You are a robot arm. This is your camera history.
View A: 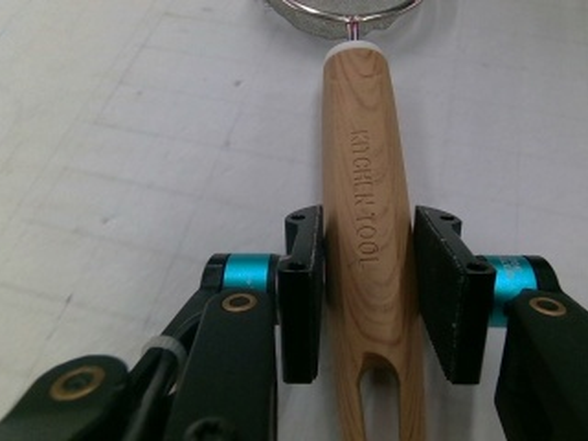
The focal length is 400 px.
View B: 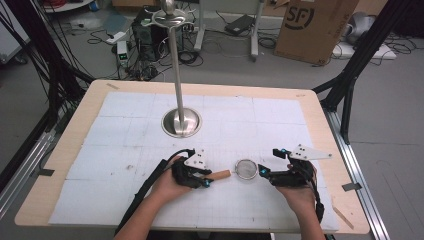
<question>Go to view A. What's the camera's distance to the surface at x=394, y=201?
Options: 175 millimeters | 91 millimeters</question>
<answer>91 millimeters</answer>
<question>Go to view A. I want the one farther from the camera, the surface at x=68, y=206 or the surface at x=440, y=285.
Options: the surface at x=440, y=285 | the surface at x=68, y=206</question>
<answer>the surface at x=68, y=206</answer>
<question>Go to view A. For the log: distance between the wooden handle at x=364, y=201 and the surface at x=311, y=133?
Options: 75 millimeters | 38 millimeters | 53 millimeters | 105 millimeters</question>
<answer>53 millimeters</answer>
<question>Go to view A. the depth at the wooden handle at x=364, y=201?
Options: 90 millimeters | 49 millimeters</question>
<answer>90 millimeters</answer>
